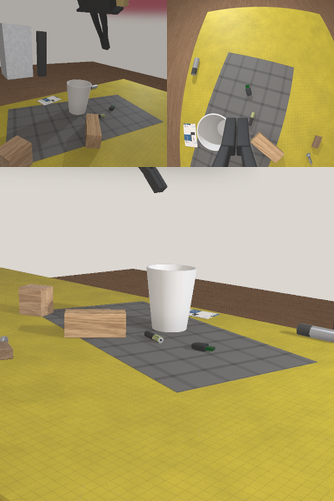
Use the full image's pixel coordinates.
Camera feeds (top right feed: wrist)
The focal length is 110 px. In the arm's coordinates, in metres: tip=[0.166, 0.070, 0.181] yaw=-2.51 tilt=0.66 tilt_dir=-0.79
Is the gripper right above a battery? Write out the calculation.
Battery: at (251, 118)
Where the gripper would land if lowered vertically: (249, 119)
Offset right in the picture ≈ 0.008 m
Offset up in the picture ≈ 0.000 m
Picture right, in the arm's axes = (cos(yaw), sin(yaw)) = (cos(-2.51), sin(-2.51)) = (-0.807, -0.590)
Picture up, in the arm's axes = (-sin(yaw), cos(yaw)) = (0.590, -0.807)
Move = offset right * picture right + offset up * picture up = 0.008 * (-0.807, -0.590) + 0.000 * (0.590, -0.807) = (-0.006, -0.005) m
Target = tip + move = (0.166, 0.070) + (-0.006, -0.005) = (0.160, 0.065) m
Length of the move = sqrt((-0.006)^2 + (-0.005)^2) = 0.008 m
Lined up (within 0.02 m)? 0.008 < 0.02, so yes
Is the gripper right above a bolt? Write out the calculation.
Bolt: at (309, 158)
Where the gripper would land if lowered vertically: (249, 119)
Offset right in the picture ≈ 0.199 m
Offset up in the picture ≈ -0.150 m
Picture right, in the arm's axes = (cos(yaw), sin(yaw)) = (cos(-2.51), sin(-2.51)) = (-0.807, -0.590)
Picture up, in the arm's axes = (-sin(yaw), cos(yaw)) = (0.590, -0.807)
Move = offset right * picture right + offset up * picture up = 0.199 * (-0.807, -0.590) + (-0.150) * (0.590, -0.807) = (-0.249, 0.004) m
Target = tip + move = (0.166, 0.070) + (-0.249, 0.004) = (-0.083, 0.074) m
Length of the move = sqrt((-0.249)^2 + 0.004^2) = 0.249 m
Lined up (within 0.02 m)? 0.249 >= 0.02, so no
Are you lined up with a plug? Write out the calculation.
Plug: at (248, 90)
Where the gripper would land if lowered vertically: (249, 119)
Offset right in the picture ≈ 0.000 m
Offset up in the picture ≈ 0.089 m
Picture right, in the arm's axes = (cos(yaw), sin(yaw)) = (cos(-2.51), sin(-2.51)) = (-0.807, -0.590)
Picture up, in the arm's axes = (-sin(yaw), cos(yaw)) = (0.590, -0.807)
Move = offset right * picture right + offset up * picture up = 0.000 * (-0.807, -0.590) + 0.089 * (0.590, -0.807) = (0.053, -0.072) m
Target = tip + move = (0.166, 0.070) + (0.053, -0.072) = (0.219, -0.002) m
Length of the move = sqrt(0.053^2 + (-0.072)^2) = 0.089 m
Lined up (within 0.02 m)? 0.089 >= 0.02, so no
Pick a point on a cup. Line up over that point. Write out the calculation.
Cup: at (211, 130)
Where the gripper would land if lowered vertically: (249, 119)
Offset right in the picture ≈ -0.106 m
Offset up in the picture ≈ -0.036 m
Picture right, in the arm's axes = (cos(yaw), sin(yaw)) = (cos(-2.51), sin(-2.51)) = (-0.807, -0.590)
Picture up, in the arm's axes = (-sin(yaw), cos(yaw)) = (0.590, -0.807)
Move = offset right * picture right + offset up * picture up = -0.106 * (-0.807, -0.590) + (-0.036) * (0.590, -0.807) = (0.064, 0.092) m
Target = tip + move = (0.166, 0.070) + (0.064, 0.092) = (0.230, 0.162) m
Length of the move = sqrt(0.064^2 + 0.092^2) = 0.112 m
Lined up before the move (within 0.02 m)? 0.112 >= 0.02, so no
